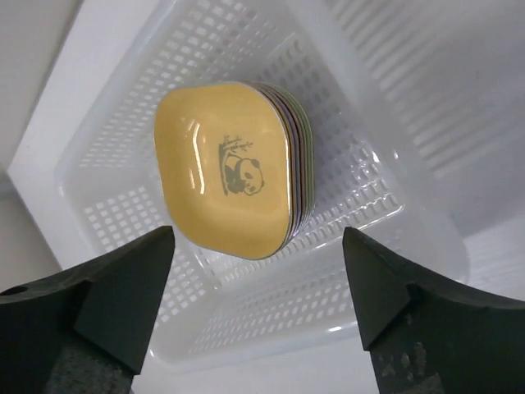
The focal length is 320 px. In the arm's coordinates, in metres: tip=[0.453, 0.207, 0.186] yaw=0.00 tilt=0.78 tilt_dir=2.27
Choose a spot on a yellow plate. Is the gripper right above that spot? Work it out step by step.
Yellow plate: at (193, 176)
Where the gripper would land: (365, 169)
Error right in the image ≈ -0.150 m
Error up in the image ≈ -0.014 m
Image right, in the arm's axes = (cos(yaw), sin(yaw)) = (cos(0.00), sin(0.00)) = (1.000, 0.000)
Image up, in the arm's axes = (-sin(yaw), cos(yaw)) = (0.000, 1.000)
Move = error right × image right + error up × image up = -0.150 × (1.000, 0.000) + (-0.014) × (0.000, 1.000) = (-0.150, -0.014) m
New position = tip + move = (0.453, 0.207) + (-0.150, -0.014) = (0.303, 0.193) m
Length of the move = √((-0.150)² + (-0.014)²) = 0.151 m
Lined up (within 0.02 m)? 0.151 ≥ 0.02, so no
